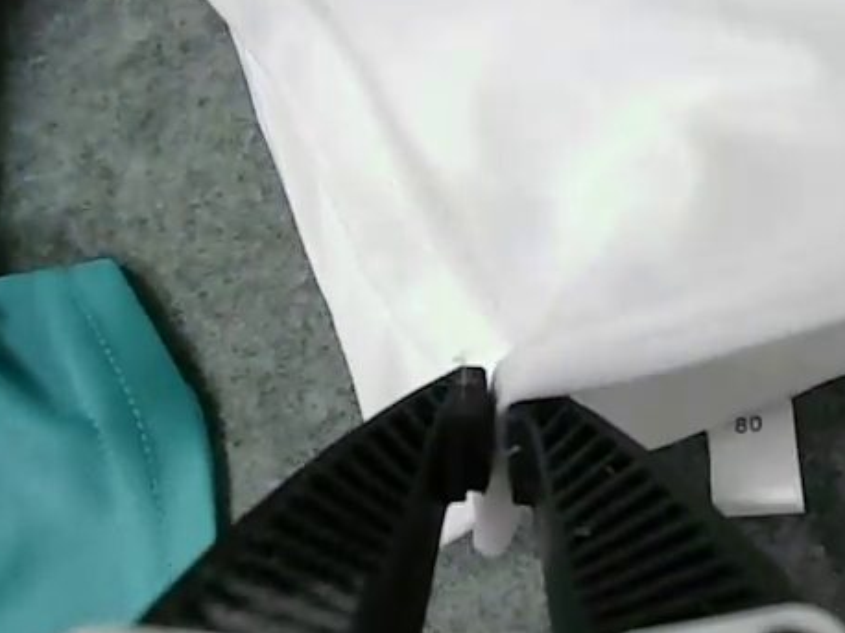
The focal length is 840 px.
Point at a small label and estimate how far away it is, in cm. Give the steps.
Location: (749, 456)
Edge pixels: (710, 463), (797, 457)
Apparent size = sqrt((797 - 710)^2 + (463 - 457)^2) = 87 px
Actual size ≈ 1.4 cm
Depth = focal length * actual size / apparent size = 840 * 1.4 / 87 = 13.5 cm
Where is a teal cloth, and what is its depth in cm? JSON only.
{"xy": [59, 423], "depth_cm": 15.7}
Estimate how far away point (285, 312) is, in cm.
16.7
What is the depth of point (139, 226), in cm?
17.9
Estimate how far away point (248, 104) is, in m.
0.176
